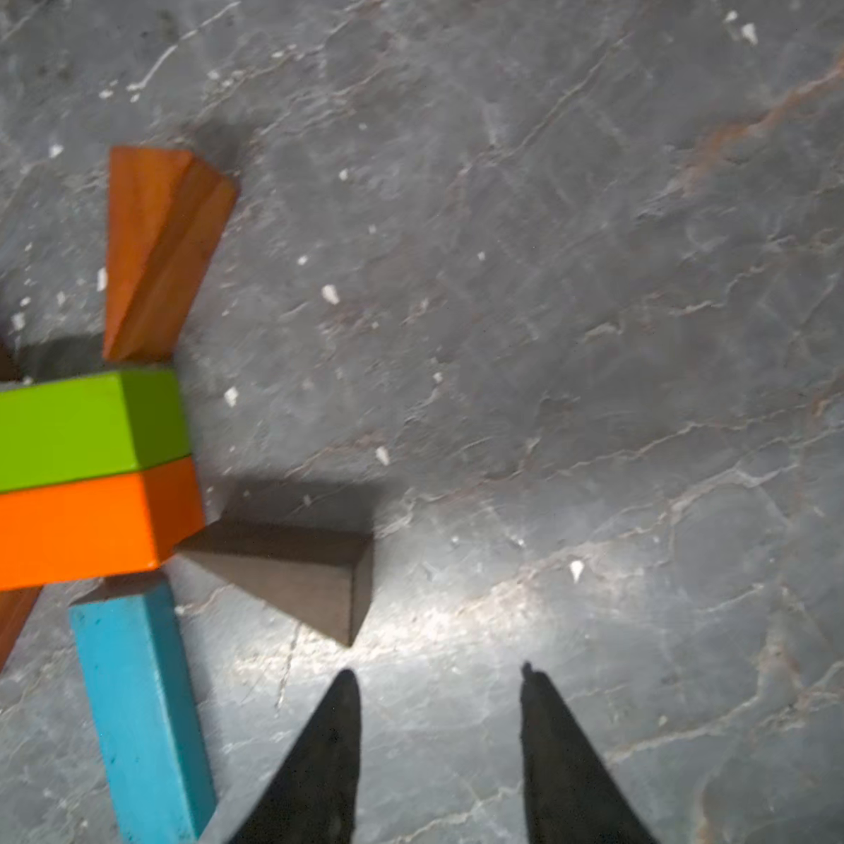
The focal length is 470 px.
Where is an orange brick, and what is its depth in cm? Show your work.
Location: (97, 527)
Edges: (81, 481), (100, 576)
Apparent size = √((100 − 81)² + (576 − 481)²) = 97 px
True size ≈ 2.9 cm
Depth = focal length × true size ÷ apparent size = 470 × 2.9 ÷ 97 = 14.1 cm
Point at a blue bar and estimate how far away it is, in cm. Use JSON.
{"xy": [130, 651], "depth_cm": 16.9}
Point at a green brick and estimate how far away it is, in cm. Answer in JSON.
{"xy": [87, 427], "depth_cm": 14.7}
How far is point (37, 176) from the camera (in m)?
0.171
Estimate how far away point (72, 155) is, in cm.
16.9
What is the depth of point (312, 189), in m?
0.164
